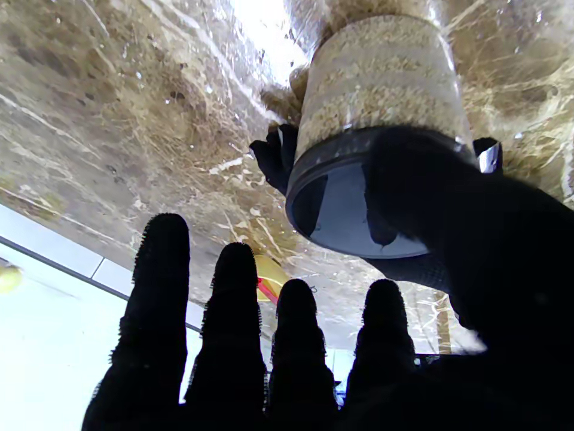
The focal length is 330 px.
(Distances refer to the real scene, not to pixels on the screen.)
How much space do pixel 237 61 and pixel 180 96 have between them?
53mm

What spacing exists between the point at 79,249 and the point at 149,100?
1.420 ft

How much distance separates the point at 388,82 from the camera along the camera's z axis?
0.133m

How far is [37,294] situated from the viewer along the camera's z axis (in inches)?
20.63

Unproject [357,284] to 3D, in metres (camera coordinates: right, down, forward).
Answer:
(0.103, 0.101, 0.475)

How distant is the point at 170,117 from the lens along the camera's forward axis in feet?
0.809

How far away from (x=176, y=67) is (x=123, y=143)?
0.105m

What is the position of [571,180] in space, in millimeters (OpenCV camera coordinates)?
(219, -27, 240)

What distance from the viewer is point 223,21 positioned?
0.588 ft

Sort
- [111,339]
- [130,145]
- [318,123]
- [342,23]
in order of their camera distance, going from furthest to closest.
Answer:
[111,339], [130,145], [342,23], [318,123]

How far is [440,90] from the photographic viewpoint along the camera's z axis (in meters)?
0.132

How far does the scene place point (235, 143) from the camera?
26.0 cm

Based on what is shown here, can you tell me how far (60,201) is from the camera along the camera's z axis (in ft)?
1.270

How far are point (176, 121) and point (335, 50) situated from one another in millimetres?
140

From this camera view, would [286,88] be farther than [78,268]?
No

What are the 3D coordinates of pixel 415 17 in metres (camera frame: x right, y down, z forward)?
(0.064, -0.099, 0.159)

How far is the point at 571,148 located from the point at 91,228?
510mm

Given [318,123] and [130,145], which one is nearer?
[318,123]

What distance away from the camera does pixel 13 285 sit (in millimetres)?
498

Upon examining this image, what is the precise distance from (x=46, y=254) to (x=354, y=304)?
0.504 m

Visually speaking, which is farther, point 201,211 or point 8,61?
point 201,211

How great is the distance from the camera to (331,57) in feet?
0.525

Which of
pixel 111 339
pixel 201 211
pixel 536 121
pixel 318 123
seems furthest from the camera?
pixel 111 339
